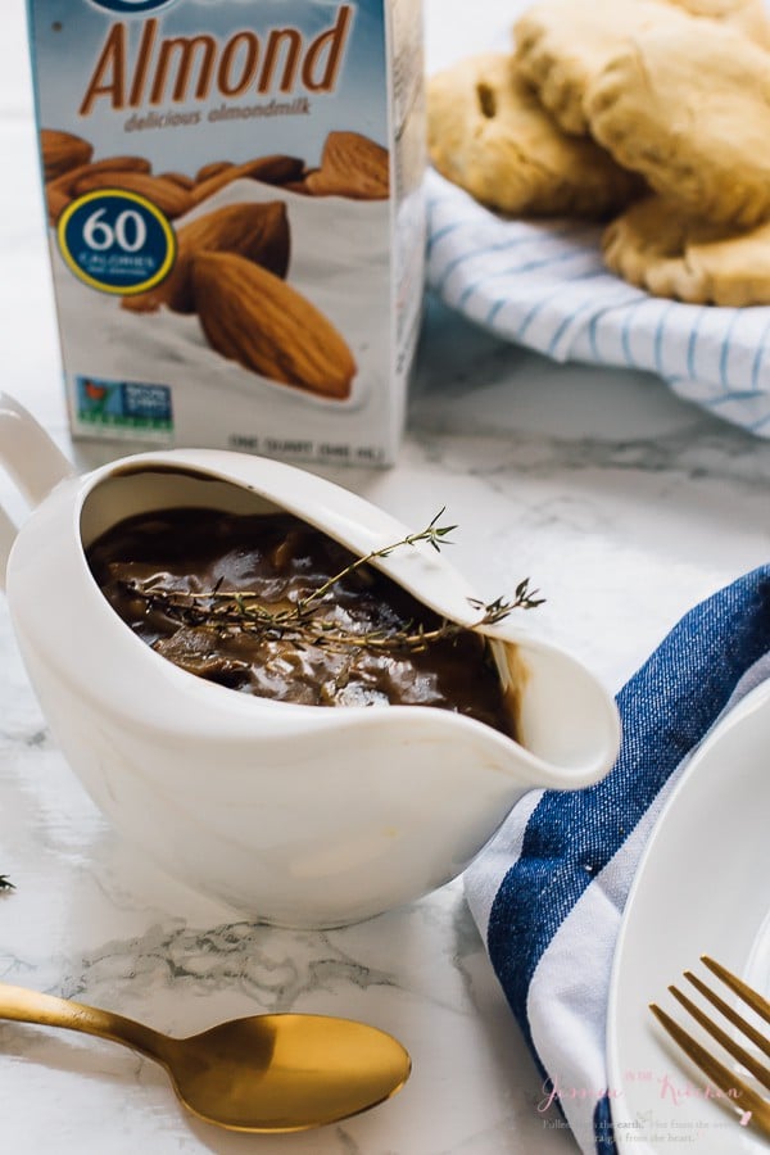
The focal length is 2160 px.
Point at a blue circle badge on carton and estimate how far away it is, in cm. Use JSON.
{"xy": [117, 241], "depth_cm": 62.3}
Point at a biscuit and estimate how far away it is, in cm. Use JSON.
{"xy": [515, 148], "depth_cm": 69.3}
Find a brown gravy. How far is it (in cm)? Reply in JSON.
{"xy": [280, 585], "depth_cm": 49.8}
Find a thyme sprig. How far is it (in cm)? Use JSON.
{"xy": [306, 610], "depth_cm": 48.6}
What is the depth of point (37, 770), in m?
0.541
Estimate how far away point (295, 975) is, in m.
0.493
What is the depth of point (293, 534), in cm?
50.9
